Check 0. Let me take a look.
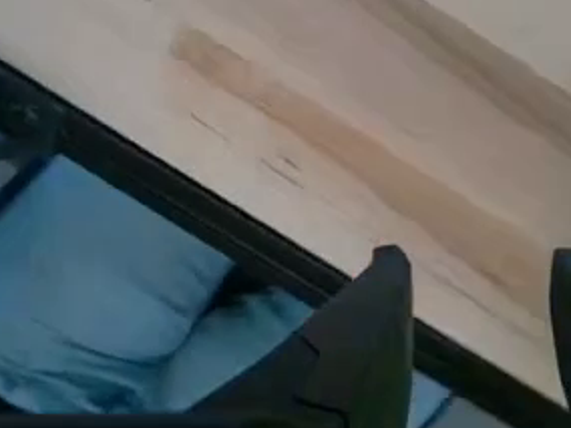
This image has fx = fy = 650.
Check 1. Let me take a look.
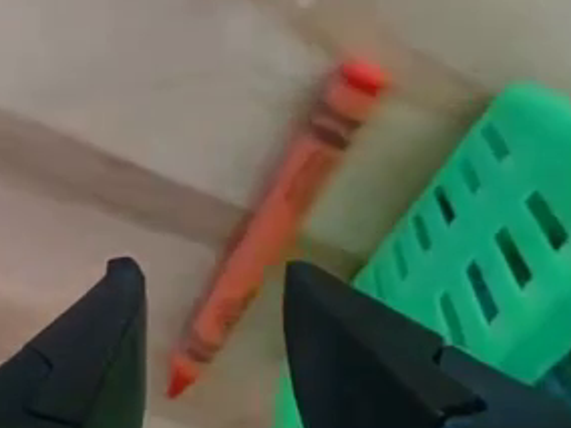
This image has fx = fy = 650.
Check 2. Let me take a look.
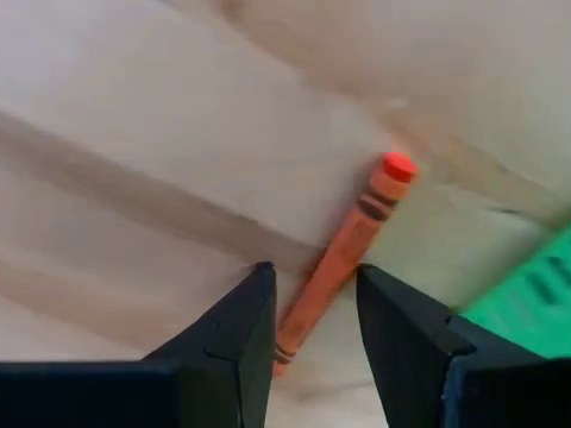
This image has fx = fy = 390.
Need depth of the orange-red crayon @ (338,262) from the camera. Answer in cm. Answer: 10.6 cm
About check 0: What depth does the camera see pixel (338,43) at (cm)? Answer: 17.5 cm
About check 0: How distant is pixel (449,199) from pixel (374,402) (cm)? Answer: 12.7 cm
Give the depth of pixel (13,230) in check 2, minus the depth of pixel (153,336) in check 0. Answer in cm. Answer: -51.4 cm
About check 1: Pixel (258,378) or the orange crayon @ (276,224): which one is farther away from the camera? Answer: pixel (258,378)
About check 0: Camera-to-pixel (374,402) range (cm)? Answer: 6.9 cm
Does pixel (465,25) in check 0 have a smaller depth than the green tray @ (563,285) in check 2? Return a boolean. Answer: false
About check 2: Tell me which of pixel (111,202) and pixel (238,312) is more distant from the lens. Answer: pixel (111,202)
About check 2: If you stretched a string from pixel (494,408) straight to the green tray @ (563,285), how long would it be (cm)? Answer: 6.5 cm
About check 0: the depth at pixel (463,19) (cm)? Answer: 15.6 cm
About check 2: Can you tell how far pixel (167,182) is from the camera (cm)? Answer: 9.2 cm
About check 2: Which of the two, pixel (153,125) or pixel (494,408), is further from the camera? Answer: pixel (153,125)
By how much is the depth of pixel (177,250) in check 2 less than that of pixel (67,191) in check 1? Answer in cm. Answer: 2.2 cm
